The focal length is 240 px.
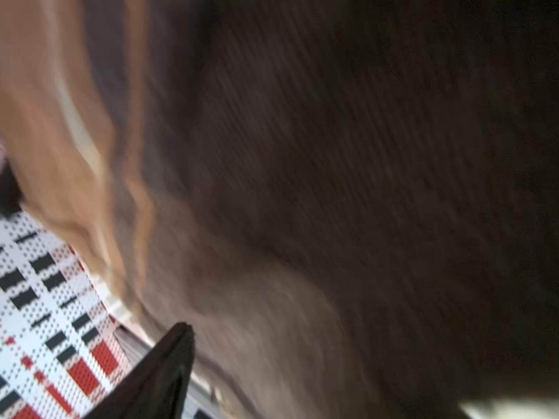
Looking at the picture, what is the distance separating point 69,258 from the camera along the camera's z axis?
13.01 inches

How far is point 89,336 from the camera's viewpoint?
0.365 m

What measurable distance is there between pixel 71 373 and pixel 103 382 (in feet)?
0.207

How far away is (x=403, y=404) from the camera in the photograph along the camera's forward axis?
0.063 m

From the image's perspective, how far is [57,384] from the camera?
333mm

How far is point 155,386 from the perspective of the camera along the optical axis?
65 millimetres

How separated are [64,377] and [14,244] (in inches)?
8.15

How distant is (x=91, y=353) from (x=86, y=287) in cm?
10.8

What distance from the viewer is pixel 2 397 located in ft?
0.925

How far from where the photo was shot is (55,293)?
1.054 ft

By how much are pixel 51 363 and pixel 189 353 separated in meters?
0.409

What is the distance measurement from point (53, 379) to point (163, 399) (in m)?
0.427

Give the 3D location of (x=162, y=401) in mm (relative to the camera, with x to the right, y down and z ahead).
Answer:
(-38, 57, 74)

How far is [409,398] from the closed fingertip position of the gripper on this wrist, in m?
0.051

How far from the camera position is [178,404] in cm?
8.1

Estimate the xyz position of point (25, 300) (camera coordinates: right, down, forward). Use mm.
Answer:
(-338, 113, 292)

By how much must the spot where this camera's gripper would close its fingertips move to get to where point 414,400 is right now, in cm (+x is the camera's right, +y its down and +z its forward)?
(3.8, -0.6, -3.6)

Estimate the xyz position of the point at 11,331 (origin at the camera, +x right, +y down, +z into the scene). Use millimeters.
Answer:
(-346, 147, 283)

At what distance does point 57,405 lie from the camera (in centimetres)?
33.6

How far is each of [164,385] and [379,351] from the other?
0.218 feet
